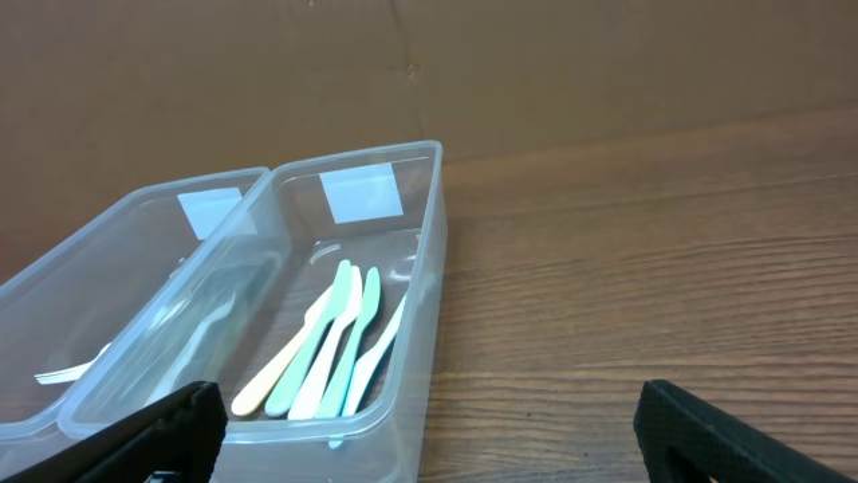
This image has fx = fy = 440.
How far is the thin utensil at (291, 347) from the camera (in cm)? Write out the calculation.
Actual size ≈ 11.4 cm
Endpoints: (236, 414), (324, 308)
Apparent size = √((324 − 236)² + (414 − 308)²) = 138 px
Distance = focal length × actual size ÷ apparent size = 440 × 11.4 ÷ 138 = 36.3 cm
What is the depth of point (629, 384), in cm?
28.6
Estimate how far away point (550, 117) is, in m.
0.589
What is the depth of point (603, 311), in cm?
34.2
